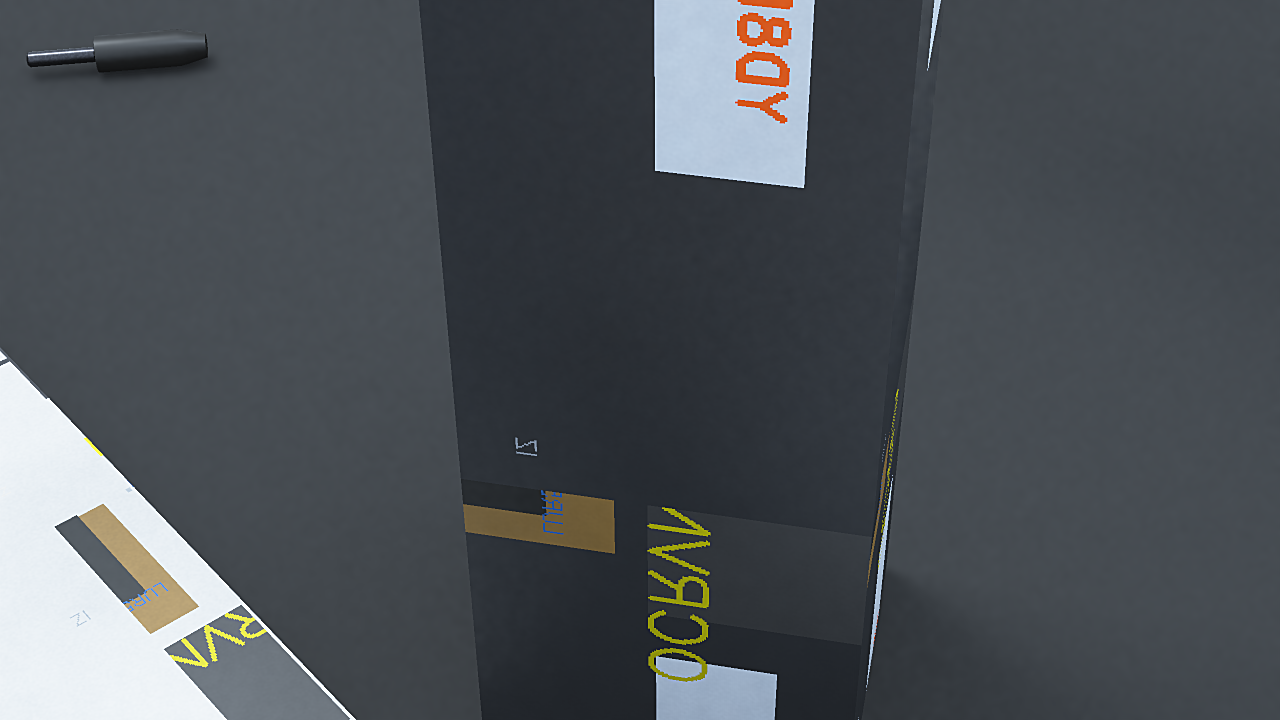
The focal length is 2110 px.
**Which one is deeper in the image, the spot at pixel (x=770, y=31) or the plug @ (x=130, y=51)?
A) the plug @ (x=130, y=51) B) the spot at pixel (x=770, y=31)**
A) the plug @ (x=130, y=51)

**whether the spot at pixel (x=869, y=471) is farther from the viewer than the spot at pixel (x=535, y=716)
A) Yes B) No**
B) No

**Distance between the plug @ (x=130, y=51) and the spot at pixel (x=905, y=412) please
A) 23 cm B) 16 cm**
A) 23 cm

**How far are the spot at pixel (x=270, y=659) and the spot at pixel (x=770, y=31) from each other?
A) 18 cm B) 28 cm C) 44 cm**
A) 18 cm

